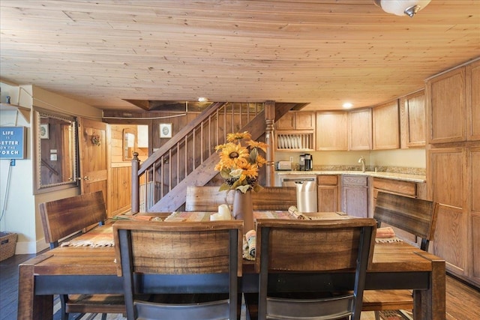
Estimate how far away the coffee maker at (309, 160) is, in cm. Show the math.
Endpoints: (308, 153), (308, 170)
Physical size: about 35.7 cm
Apparent size = 170 - 153 = 17 px
Focal length: about 250 px
Depth = focal length * physical size / apparent size = 250 * 35.7 / 17 = 525.0 cm
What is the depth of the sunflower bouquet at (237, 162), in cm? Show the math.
Endpoints: (244, 131), (244, 193)
Physical size: about 35.2 cm
Apparent size = 193 - 131 = 62 px
Depth = focal length * physical size / apparent size = 250 * 35.2 / 62 = 141.9 cm
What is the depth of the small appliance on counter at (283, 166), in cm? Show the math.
Endpoints: (276, 165), (291, 165)
Physical size: about 30.6 cm
Apparent size = 291 - 276 = 15 px
Depth = focal length * physical size / apparent size = 250 * 30.6 / 15 = 510.0 cm
